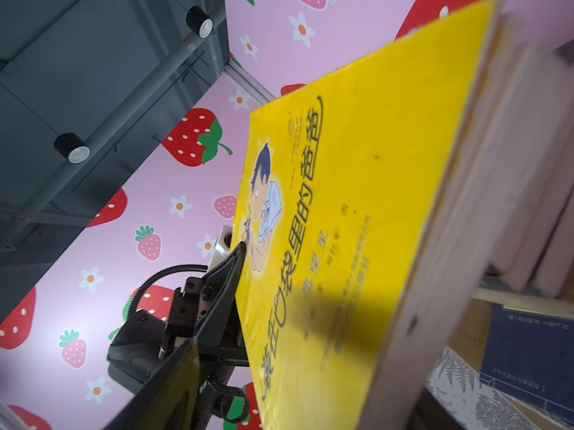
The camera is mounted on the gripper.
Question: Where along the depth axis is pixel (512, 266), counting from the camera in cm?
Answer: 11.9

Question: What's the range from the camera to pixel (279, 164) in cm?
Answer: 14.5

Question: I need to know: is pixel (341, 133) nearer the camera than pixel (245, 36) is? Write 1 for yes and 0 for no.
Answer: 1

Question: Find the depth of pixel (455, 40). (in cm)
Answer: 4.9

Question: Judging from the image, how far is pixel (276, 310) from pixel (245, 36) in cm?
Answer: 67.2

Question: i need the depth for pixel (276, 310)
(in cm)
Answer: 11.6

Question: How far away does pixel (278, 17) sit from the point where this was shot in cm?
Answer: 49.4

